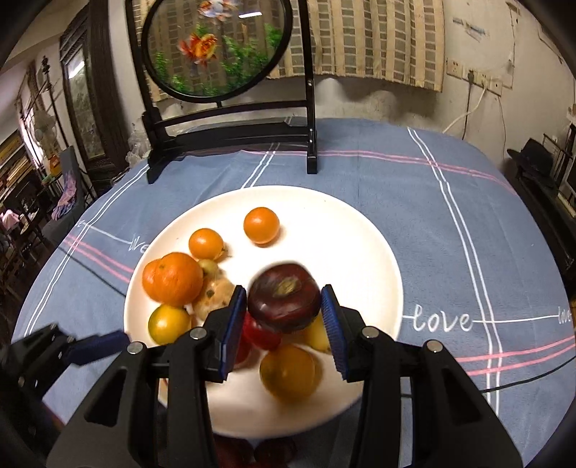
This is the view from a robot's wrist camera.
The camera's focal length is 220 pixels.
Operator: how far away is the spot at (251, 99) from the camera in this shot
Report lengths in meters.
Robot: 0.920 m
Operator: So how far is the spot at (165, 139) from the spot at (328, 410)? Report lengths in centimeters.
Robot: 55.8 cm
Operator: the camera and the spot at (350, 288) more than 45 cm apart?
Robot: No
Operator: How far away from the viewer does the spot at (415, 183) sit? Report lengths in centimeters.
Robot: 28.6 cm
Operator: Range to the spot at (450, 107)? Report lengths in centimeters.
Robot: 66.5 cm
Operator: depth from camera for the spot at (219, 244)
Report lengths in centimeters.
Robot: 21.6 cm
